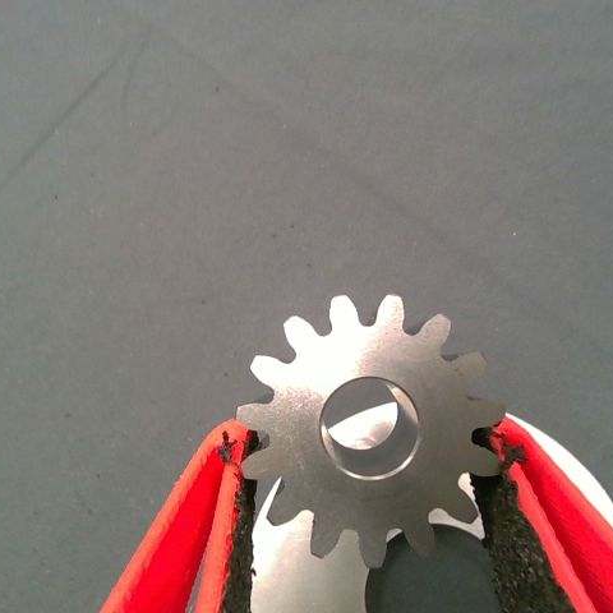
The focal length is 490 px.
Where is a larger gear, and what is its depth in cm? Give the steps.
Location: (369, 503)
Opposite edges: (327, 335), (426, 552)
Span in pixels = √((426 − 327)² + (552 − 335)²) = 239 px
Physical span ≈ 3.6 cm
Distance = focal length × physical span / span in pixels = 490 × 3.6 / 239 = 7.4 cm
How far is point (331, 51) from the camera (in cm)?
22.7
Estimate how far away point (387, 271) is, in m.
0.203
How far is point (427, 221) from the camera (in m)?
0.206
